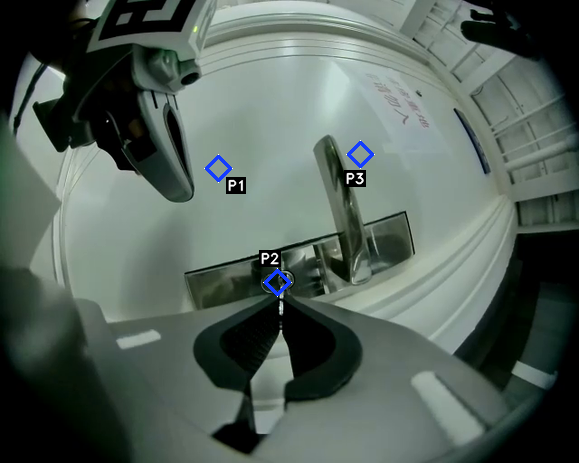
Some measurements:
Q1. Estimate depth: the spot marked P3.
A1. The depth is 17.6 cm.

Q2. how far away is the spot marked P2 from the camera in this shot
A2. Maybe 15.1 cm.

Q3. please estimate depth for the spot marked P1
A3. 16.9 cm from the camera.

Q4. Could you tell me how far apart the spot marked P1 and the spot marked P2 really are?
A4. Somewhere around 17.0 cm.

